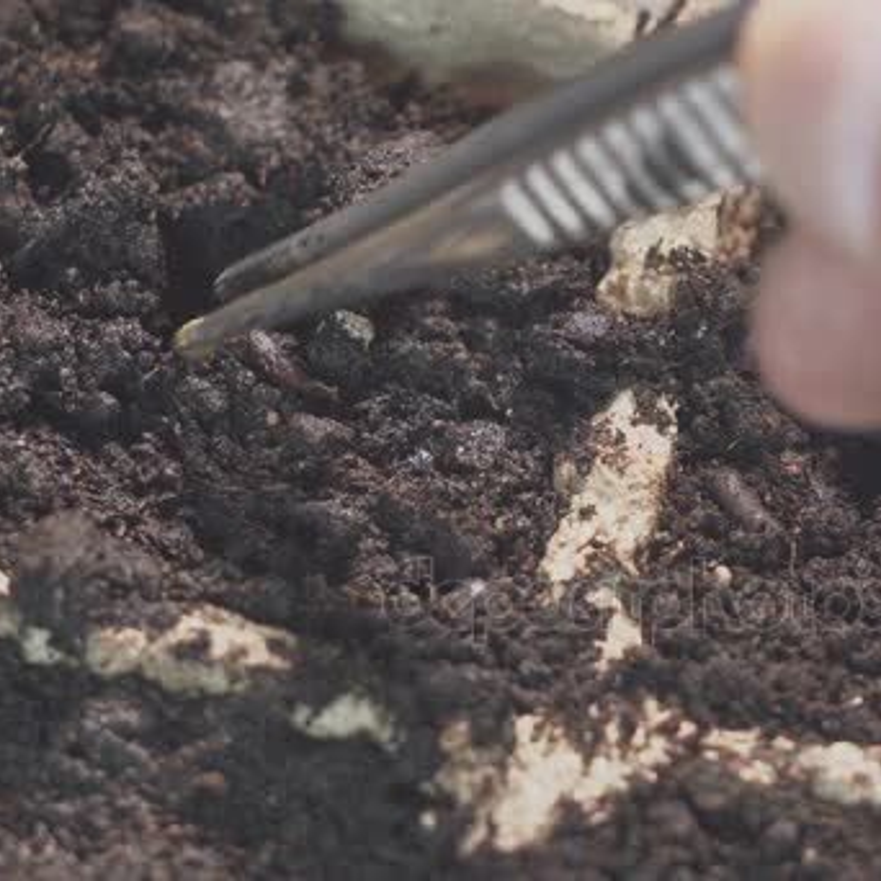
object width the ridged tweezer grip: 0.010m
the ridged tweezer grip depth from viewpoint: 0.225m
